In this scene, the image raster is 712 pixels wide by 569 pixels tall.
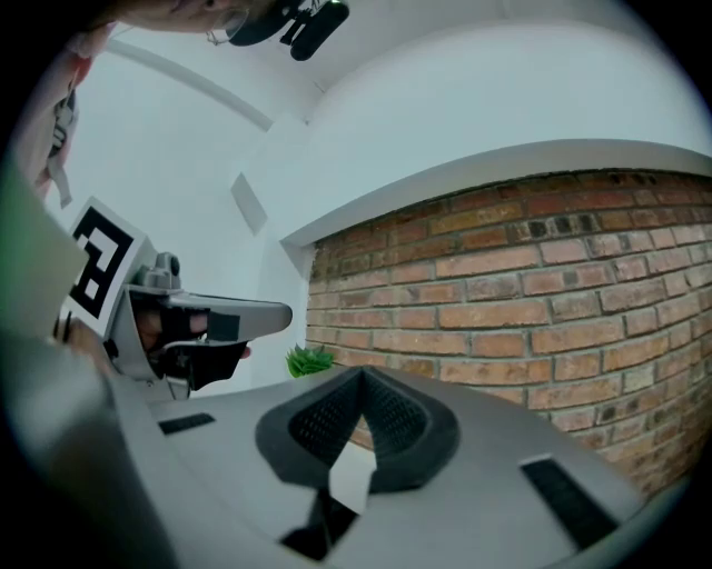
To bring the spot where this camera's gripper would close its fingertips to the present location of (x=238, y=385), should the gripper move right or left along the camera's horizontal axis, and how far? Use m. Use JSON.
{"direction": "left", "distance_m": 0.382}

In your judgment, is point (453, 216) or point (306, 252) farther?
point (306, 252)

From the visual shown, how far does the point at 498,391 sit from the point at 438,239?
0.371 metres

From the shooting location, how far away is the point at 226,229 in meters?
0.528

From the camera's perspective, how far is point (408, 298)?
411mm

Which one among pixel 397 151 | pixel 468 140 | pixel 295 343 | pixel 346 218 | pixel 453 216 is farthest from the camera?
pixel 295 343

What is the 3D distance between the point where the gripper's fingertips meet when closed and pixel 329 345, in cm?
45.9

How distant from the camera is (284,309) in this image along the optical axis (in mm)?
126

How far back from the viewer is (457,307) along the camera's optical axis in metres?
0.338

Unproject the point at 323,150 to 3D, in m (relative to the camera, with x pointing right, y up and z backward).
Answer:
(-0.111, 0.382, -0.407)

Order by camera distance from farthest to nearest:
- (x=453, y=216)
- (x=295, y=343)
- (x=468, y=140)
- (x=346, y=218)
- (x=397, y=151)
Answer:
1. (x=295, y=343)
2. (x=346, y=218)
3. (x=453, y=216)
4. (x=397, y=151)
5. (x=468, y=140)

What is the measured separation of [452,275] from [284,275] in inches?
21.90

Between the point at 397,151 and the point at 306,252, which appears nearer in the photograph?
the point at 397,151

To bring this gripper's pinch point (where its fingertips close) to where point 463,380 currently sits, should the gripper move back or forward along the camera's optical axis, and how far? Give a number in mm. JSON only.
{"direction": "forward", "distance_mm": 183}

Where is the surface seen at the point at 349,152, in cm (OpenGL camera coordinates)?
(-3.0, 34.6, -38.2)

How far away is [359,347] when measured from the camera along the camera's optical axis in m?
0.459

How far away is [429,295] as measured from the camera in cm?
38.1

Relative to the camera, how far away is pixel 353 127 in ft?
1.168

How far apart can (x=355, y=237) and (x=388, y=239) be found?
0.137 m

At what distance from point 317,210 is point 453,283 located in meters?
0.415

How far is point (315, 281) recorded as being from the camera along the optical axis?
0.650 m

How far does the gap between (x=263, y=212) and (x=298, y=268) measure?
262 millimetres

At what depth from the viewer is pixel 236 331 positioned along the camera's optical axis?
0.090m

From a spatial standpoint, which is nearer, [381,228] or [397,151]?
[397,151]

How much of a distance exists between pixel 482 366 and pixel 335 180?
0.568 meters

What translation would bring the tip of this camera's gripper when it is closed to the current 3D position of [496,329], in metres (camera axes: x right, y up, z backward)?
(0.281, -0.044, -0.172)

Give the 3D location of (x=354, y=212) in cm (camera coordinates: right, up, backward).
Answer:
(-1.9, 19.4, -44.7)
